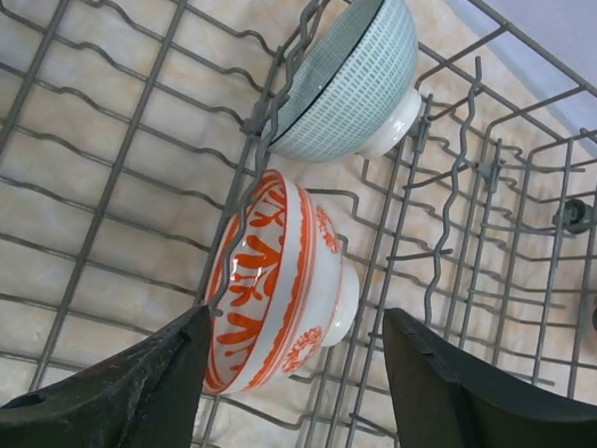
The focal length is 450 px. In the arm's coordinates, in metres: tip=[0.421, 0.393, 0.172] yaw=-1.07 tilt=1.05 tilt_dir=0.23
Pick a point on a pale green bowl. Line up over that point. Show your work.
Pale green bowl: at (348, 80)
Where the gripper would land: (265, 308)
Error right in the image: about 0.040 m
Error up in the image: about 0.104 m
Image right, in the arm's axes = (cos(yaw), sin(yaw)) = (cos(-1.07), sin(-1.07)) = (0.480, -0.877)
Image up, in the arm's axes = (-sin(yaw), cos(yaw)) = (0.877, 0.480)
Move = error right * image right + error up * image up = 0.040 * (0.480, -0.877) + 0.104 * (0.877, 0.480) = (0.110, 0.015) m
Target = tip + move = (0.421, 0.393) + (0.110, 0.015) = (0.531, 0.408) m
Distance to move = sqrt(0.110^2 + 0.015^2) = 0.111 m
Lined up before the move (within 0.02 m)? 0.111 >= 0.02, so no
